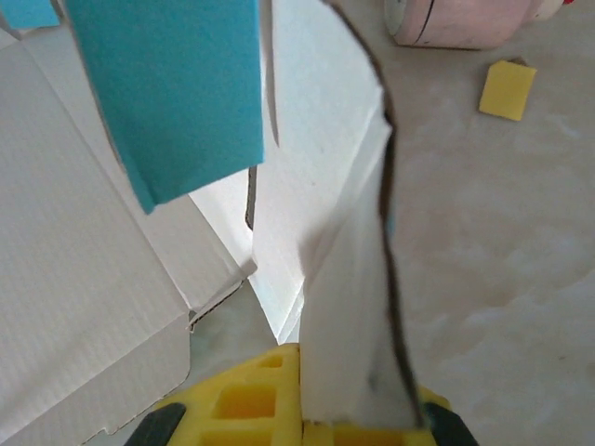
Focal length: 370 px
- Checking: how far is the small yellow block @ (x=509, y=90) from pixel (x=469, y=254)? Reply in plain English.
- I'd say 94 mm.
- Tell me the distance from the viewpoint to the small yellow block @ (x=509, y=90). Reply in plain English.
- The small yellow block @ (x=509, y=90) sits about 195 mm away.
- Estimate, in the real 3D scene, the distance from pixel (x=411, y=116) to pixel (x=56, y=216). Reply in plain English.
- Straight line: 188 mm.
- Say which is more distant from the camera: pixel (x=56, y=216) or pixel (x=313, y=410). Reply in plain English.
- Probably pixel (x=56, y=216).
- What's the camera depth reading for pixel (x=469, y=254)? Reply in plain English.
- It's about 174 mm away.
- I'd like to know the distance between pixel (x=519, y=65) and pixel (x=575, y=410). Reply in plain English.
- Estimated: 170 mm.
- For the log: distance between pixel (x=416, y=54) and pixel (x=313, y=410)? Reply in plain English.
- It's about 209 mm.
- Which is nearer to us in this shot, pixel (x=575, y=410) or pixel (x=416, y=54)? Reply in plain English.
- That's pixel (x=575, y=410).
